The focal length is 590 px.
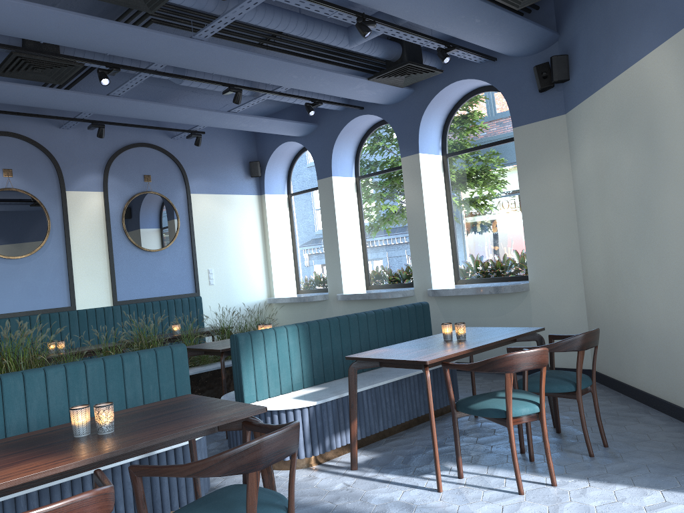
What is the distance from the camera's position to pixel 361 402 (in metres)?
4.39

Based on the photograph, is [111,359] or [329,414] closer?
[111,359]

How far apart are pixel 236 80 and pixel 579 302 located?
450 cm

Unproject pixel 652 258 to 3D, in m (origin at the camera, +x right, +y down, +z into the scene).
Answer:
(2.37, 0.02, 4.52)

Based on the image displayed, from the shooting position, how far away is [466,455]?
4008mm

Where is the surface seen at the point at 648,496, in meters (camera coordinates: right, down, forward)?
(1.60, 1.26, 3.10)

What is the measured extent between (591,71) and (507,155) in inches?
71.5

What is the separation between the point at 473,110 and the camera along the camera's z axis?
7.32 meters

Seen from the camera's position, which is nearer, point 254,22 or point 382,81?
point 254,22

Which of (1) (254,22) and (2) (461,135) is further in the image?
(2) (461,135)

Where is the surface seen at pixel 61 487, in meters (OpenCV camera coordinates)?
(-1.39, 1.14, 2.93)

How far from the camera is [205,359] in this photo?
623 cm

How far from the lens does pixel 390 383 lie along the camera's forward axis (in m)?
4.63

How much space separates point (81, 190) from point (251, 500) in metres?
6.68

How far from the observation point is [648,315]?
4.68m

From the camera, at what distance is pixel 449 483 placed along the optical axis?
354 cm

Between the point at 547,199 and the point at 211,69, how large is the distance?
3.64m

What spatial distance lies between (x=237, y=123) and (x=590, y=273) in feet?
15.6

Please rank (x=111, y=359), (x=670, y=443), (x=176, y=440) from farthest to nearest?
(x=670, y=443)
(x=111, y=359)
(x=176, y=440)

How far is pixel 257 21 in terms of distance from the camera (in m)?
5.21

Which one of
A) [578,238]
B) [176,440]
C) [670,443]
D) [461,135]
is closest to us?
[176,440]

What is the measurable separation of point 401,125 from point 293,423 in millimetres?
5877

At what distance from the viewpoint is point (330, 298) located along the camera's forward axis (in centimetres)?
865
